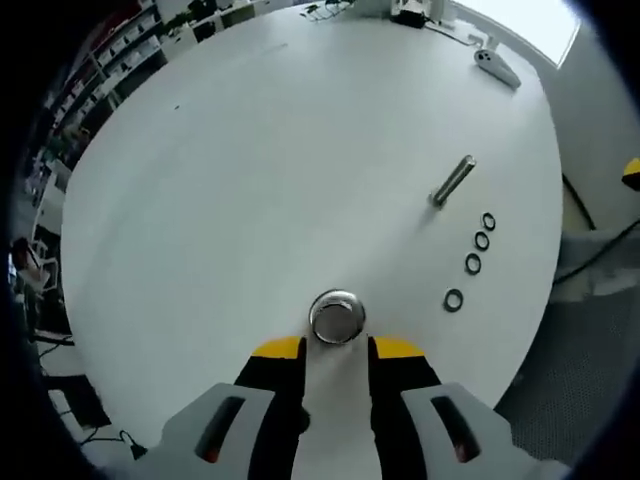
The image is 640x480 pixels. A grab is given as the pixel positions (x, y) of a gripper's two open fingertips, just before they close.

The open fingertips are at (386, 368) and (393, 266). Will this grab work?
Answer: No

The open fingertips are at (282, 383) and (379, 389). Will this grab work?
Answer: No

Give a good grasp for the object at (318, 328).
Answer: [[296, 319], [378, 312]]

